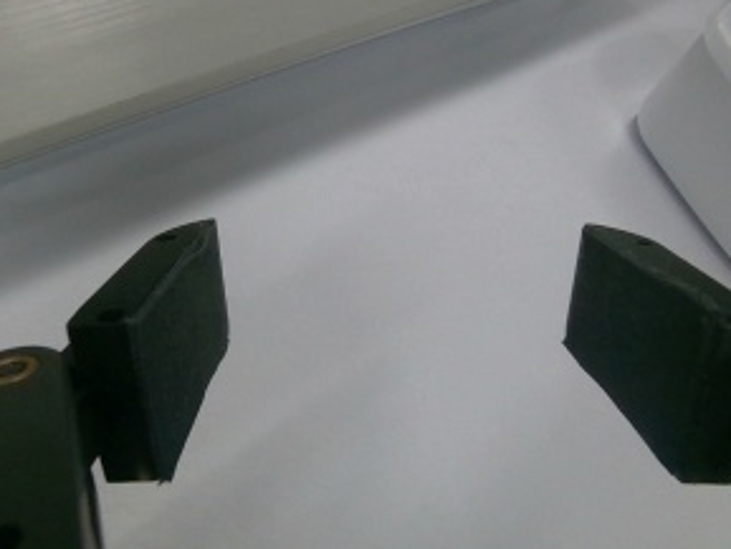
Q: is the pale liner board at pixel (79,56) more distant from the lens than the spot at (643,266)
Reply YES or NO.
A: YES
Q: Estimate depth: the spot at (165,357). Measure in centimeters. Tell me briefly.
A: Seen from the camera, the spot at (165,357) lies at a depth of 7.9 centimeters.
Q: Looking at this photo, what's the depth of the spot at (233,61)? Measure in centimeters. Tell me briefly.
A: The depth of the spot at (233,61) is 22.7 centimeters.
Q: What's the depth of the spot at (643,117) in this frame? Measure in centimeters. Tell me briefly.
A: The z-distance from the camera to the spot at (643,117) is 27.8 centimeters.
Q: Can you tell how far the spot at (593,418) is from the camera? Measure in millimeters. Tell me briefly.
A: The depth of the spot at (593,418) is 201 millimeters.
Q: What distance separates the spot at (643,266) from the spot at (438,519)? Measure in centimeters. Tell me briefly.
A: Between the spot at (643,266) and the spot at (438,519), the distance is 11.5 centimeters.
